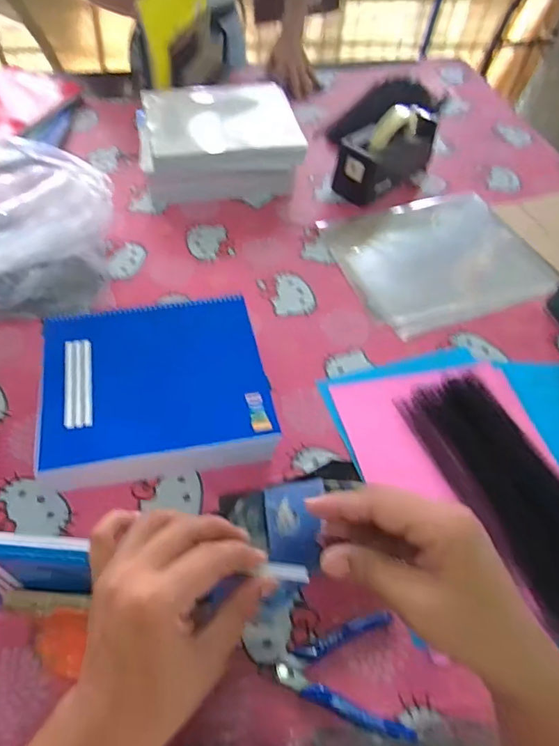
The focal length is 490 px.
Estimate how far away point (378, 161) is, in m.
0.801
